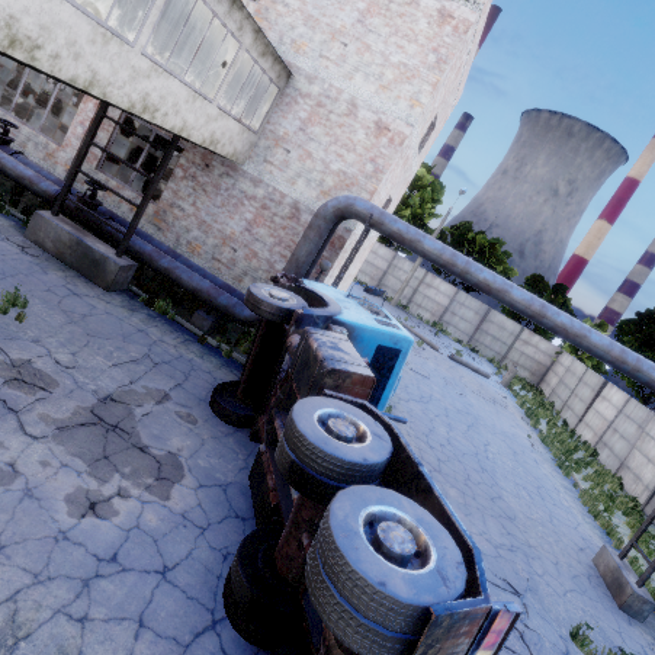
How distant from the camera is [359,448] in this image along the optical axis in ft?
17.6

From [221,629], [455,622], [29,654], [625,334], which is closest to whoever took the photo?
[455,622]

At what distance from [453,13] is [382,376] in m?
10.3

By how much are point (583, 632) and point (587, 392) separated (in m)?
23.8

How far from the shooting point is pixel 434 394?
20.3 meters

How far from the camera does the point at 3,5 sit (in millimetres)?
5206

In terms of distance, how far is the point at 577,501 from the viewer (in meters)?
17.6

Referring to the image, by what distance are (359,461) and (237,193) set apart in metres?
11.1

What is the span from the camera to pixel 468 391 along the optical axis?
24.2m

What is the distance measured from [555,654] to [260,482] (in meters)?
6.10

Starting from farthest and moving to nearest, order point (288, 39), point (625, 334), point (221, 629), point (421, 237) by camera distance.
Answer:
point (625, 334), point (288, 39), point (421, 237), point (221, 629)

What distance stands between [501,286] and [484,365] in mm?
25003

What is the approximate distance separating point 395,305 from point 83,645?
34716 millimetres

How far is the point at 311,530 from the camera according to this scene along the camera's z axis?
19.1 feet

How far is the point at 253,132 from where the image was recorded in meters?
13.8

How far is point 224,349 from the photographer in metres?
12.6

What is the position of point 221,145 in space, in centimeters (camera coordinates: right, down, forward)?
(-286, -493, 1202)

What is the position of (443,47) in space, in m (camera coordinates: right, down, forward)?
(3.30, -7.97, 12.39)

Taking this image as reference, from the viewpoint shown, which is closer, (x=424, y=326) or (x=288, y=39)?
(x=288, y=39)

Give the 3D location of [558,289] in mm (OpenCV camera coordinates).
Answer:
(20541, -3563, 41506)

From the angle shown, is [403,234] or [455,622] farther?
[403,234]

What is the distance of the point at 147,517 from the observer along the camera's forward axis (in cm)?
666
